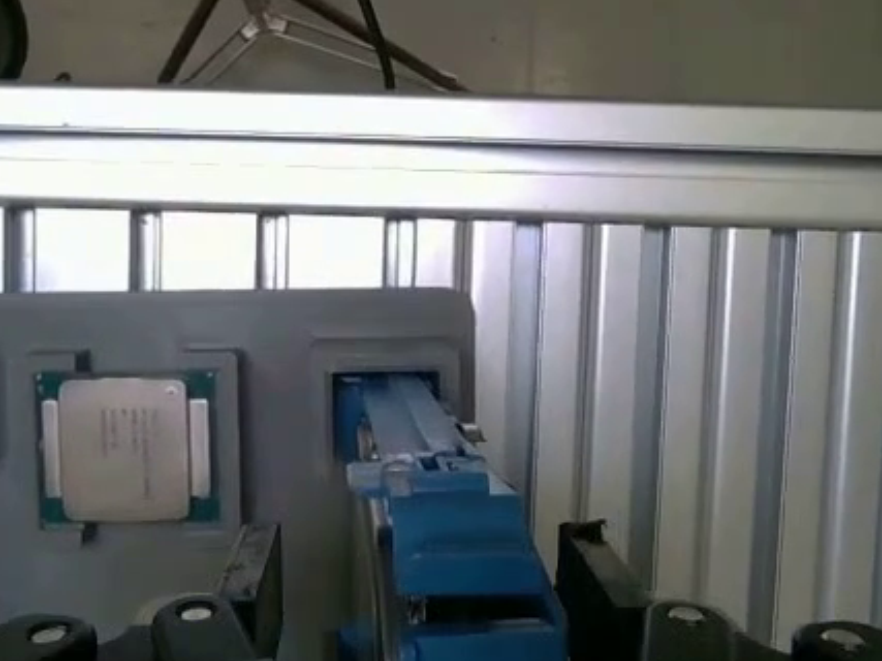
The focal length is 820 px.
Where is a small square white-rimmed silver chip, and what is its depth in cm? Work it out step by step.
Position in the image: (122, 426)
Edges: (123, 379), (123, 521)
Apparent size = 521 - 379 = 142 px
Actual size ≈ 4.2 cm
Distance from the camera = focal length · actual size / apparent size = 820 · 4.2 / 142 = 24.3 cm
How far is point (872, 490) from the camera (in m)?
0.259
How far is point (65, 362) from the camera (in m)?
0.239
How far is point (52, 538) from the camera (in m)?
0.244
